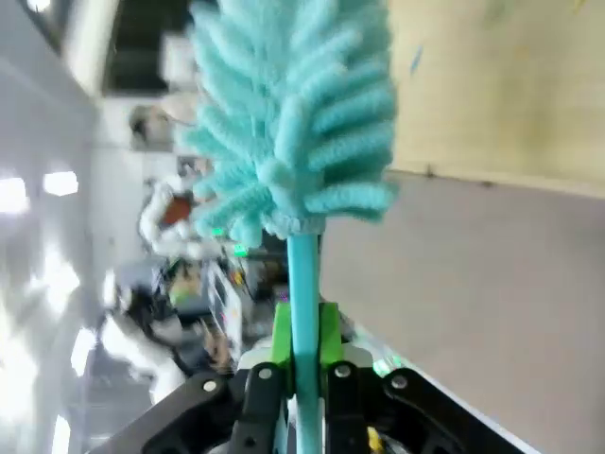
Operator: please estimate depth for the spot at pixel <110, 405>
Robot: about 328.2 cm
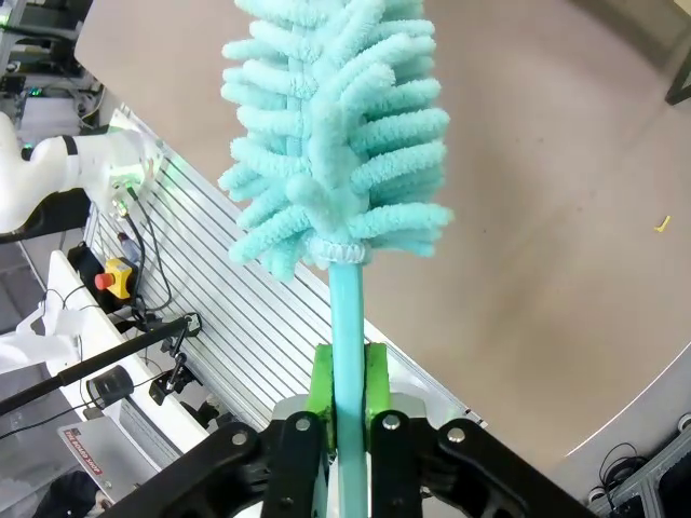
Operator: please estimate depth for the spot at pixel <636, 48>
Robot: about 28.2 cm
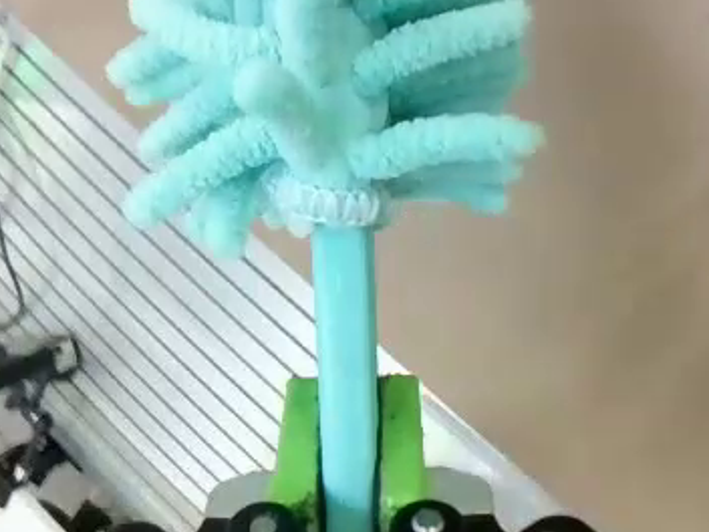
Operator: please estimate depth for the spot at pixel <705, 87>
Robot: about 36.8 cm
